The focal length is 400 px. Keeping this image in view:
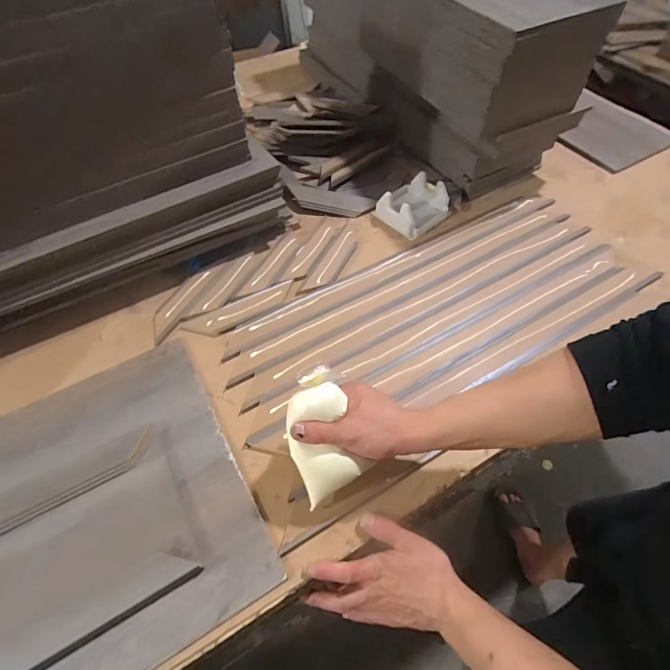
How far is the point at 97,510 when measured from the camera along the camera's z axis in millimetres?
464

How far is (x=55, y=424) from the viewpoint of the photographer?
520 millimetres

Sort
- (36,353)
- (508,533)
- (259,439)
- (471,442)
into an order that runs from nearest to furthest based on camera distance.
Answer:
(471,442) < (259,439) < (36,353) < (508,533)

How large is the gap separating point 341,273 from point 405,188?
265mm

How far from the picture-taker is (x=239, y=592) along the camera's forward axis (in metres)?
0.426

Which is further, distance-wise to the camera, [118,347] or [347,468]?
[118,347]

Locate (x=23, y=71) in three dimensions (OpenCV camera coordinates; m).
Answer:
(-0.331, -0.280, 0.429)

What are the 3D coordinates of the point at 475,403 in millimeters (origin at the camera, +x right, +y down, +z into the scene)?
(141, 68, 405)

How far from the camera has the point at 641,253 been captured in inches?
26.97

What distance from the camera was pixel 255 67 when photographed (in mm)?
1206

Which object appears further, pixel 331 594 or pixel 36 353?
pixel 36 353

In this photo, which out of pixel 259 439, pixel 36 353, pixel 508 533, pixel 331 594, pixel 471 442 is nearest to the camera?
pixel 471 442

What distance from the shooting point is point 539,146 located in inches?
29.15

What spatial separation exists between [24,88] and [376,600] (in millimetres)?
679

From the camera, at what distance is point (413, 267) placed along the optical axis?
69.4cm

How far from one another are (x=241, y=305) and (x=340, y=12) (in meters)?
0.634

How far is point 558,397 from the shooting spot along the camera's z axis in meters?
0.361

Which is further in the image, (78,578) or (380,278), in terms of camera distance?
(380,278)

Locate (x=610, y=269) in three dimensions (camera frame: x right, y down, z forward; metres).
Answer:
(0.450, -0.107, 0.660)

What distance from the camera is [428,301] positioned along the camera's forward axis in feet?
2.129

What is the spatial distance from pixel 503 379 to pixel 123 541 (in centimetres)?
44.4

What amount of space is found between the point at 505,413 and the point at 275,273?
1.451ft

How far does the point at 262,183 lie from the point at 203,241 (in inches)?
5.44
